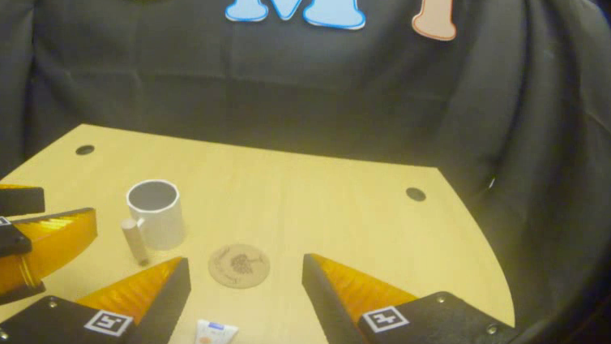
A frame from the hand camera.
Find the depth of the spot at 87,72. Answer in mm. I'd say 548 millimetres.
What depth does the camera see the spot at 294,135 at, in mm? Maybe 695 millimetres.
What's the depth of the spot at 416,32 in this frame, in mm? The spot at 416,32 sits about 500 millimetres away.
